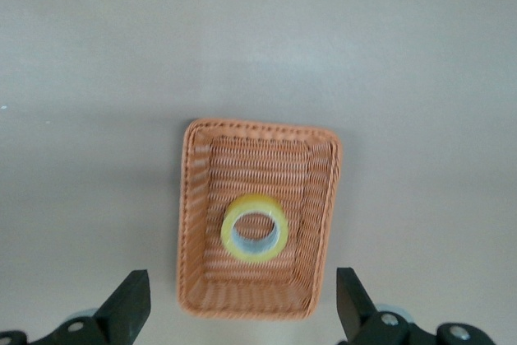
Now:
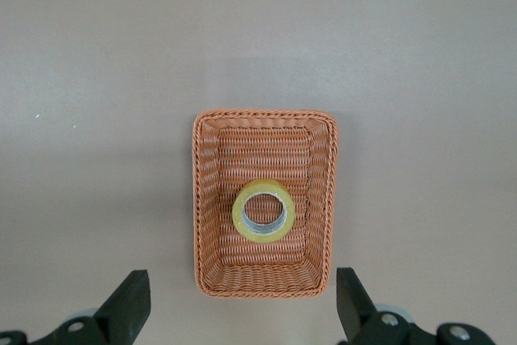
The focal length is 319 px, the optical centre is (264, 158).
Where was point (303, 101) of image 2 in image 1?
[305, 114]
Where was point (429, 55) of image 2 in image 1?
[441, 75]
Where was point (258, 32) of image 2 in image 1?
[262, 34]
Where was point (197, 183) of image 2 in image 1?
[185, 196]
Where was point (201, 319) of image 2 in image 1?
[180, 333]
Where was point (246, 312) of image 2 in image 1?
[227, 328]
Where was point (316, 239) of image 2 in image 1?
[307, 259]
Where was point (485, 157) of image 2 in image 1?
[485, 184]
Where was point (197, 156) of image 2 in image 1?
[187, 168]
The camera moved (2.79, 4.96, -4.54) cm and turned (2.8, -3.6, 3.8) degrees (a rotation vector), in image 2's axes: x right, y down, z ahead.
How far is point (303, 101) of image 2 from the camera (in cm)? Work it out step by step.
Same point in image 1: (305, 114)
Lens distortion: small
Corrected for the turn = (305, 114) rotated by (-2.8, 3.6, -3.8) degrees = (323, 126)
Disparity in y = 126 - 101 = 25 px
Pixels from centre = 126 - 158 = -32 px
Depth = (focal length * move down - pixels from centre * move ahead) / disparity = (319 * 4.96 - (-32) * (-4.54)) / 25 = (1582.24 - 145.28) / 25 = 1436.96 / 25 = 57.5 cm
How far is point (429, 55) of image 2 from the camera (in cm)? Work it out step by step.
Same point in image 1: (441, 75)
Lens distortion: small
Corrected for the turn = (441, 75) rotated by (-2.8, 3.6, -3.8) degrees = (460, 76)
Disparity in x = 460 - 429 = 31 px
Pixels from centre = 460 - 264 = 196 px
Depth = (focal length * move right - pixels from centre * move ahead) / disparity = (319 * 2.79 - 196 * (-4.54)) / 31 = (890.01 - (-889.84)) / 31 = 1779.85 / 31 = 57.4 cm
